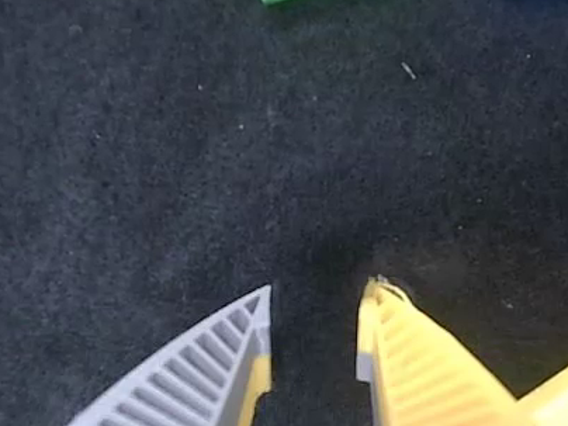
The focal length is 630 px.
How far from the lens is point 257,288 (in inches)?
5.78

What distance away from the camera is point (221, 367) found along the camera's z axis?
0.106 metres

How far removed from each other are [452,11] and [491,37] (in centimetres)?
1.0

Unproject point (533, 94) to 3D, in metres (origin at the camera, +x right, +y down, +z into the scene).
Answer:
(0.054, -0.026, 0.136)

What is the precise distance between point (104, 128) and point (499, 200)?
0.296 feet

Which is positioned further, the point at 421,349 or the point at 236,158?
the point at 236,158

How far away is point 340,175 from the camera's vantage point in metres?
0.142

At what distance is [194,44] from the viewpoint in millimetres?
142

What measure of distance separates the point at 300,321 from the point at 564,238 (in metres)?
0.062

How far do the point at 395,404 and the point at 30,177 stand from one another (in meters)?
0.098

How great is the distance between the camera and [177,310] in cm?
15.0

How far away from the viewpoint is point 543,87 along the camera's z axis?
0.136 metres

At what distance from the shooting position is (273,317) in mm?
147

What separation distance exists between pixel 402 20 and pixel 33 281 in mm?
104

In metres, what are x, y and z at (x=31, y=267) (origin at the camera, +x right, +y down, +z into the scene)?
(-0.059, 0.013, 0.153)

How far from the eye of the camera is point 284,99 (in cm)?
14.1

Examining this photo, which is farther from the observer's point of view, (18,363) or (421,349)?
(18,363)

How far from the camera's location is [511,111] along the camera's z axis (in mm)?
137

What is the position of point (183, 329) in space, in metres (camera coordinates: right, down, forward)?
(-0.023, 0.027, 0.149)

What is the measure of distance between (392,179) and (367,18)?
0.035 m
